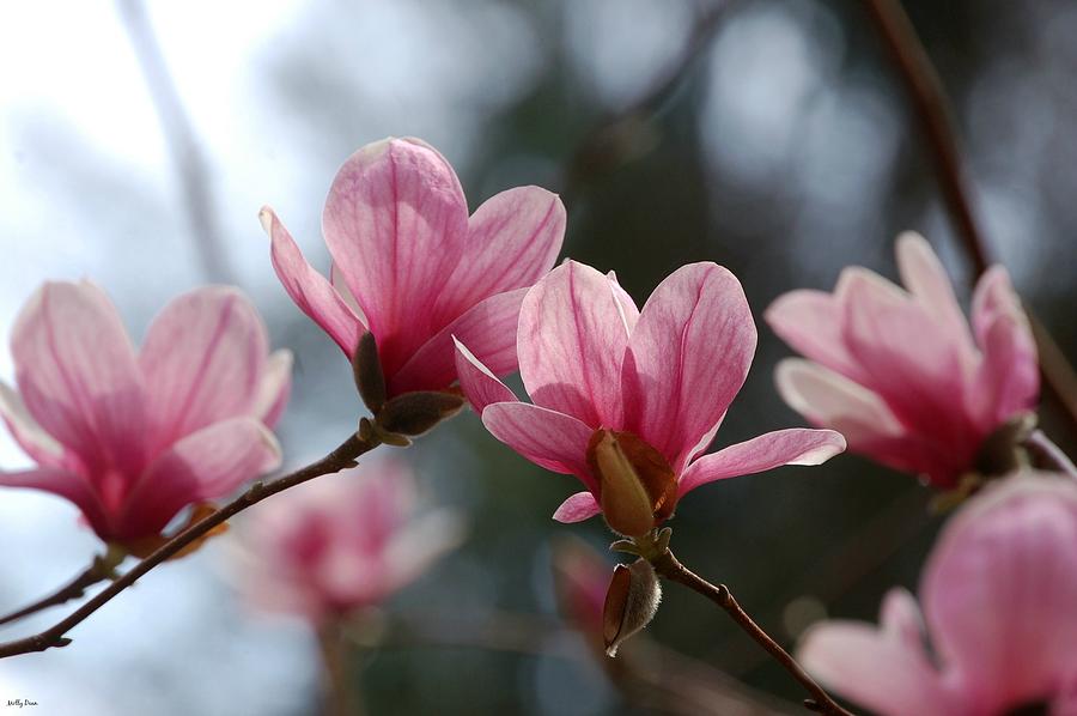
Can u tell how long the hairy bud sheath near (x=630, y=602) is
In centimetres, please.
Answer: 3 cm
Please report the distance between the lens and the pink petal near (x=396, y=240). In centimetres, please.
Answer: 51 cm
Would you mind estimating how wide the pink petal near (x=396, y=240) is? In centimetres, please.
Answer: 4 cm
